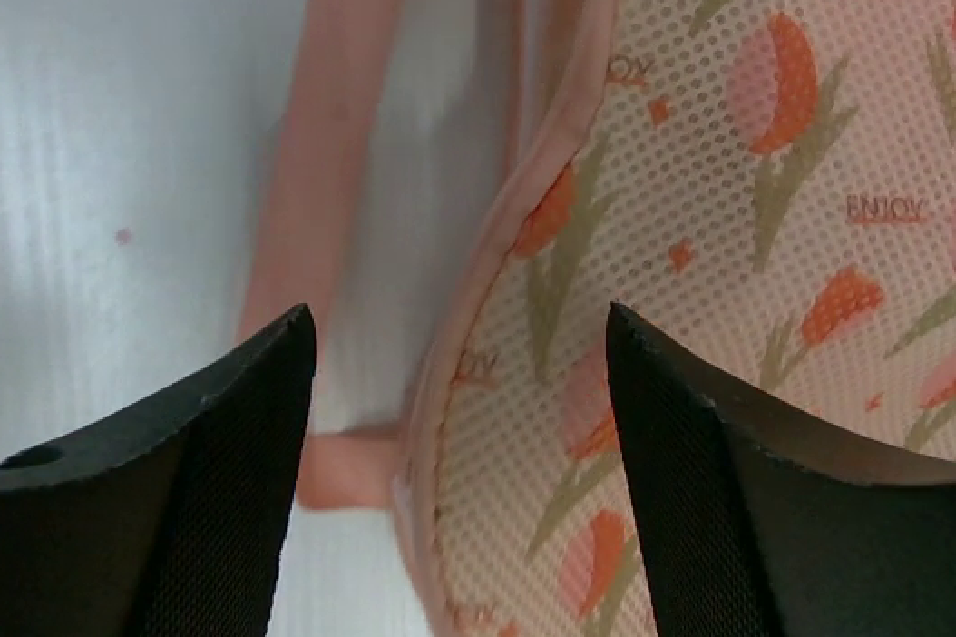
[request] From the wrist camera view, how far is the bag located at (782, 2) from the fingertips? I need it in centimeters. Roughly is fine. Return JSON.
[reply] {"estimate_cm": 10}
